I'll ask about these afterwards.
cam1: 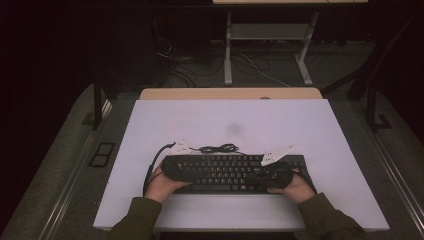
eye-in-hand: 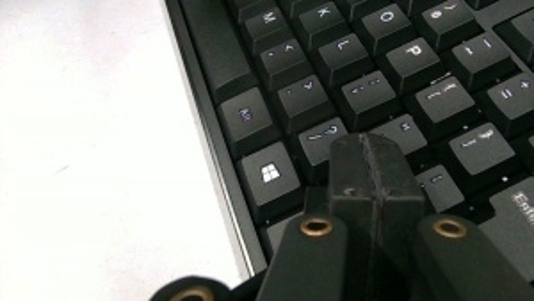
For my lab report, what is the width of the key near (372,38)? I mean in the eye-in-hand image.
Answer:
0.7 in
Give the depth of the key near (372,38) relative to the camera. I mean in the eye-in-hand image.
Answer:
5.3 in
